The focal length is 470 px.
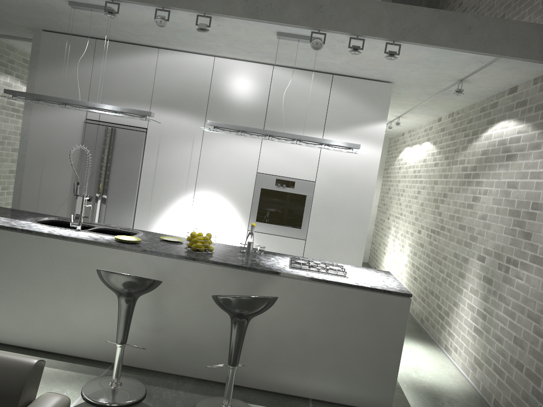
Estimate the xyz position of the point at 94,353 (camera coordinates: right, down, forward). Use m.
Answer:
(-1.43, 1.21, 3.80)

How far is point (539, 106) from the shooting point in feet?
13.8

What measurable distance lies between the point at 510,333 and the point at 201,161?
12.0 feet

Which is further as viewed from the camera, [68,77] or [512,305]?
[68,77]

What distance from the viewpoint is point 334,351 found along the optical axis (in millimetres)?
3706

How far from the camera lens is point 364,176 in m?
5.50

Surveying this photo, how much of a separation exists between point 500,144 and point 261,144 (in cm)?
259

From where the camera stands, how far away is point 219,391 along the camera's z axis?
3.64 meters

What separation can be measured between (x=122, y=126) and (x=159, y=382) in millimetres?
3134

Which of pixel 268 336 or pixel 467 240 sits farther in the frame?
pixel 467 240

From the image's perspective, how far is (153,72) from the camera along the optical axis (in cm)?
556

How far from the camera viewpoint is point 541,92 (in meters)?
4.19

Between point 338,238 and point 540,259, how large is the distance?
2244 mm

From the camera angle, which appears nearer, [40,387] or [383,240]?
[40,387]

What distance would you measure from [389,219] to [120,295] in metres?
7.29

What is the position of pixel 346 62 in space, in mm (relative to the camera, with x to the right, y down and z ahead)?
(776, -1472, 4897)

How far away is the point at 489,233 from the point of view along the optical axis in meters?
4.79

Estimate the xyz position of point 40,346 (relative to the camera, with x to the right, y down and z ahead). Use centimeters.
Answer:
(-188, 116, 382)

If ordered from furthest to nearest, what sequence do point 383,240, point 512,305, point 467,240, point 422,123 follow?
point 383,240 > point 422,123 > point 467,240 > point 512,305

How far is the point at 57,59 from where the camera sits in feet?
18.4

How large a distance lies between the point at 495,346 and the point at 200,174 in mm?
3575

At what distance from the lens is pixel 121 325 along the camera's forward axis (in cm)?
330

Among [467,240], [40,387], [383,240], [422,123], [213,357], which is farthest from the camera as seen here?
[383,240]
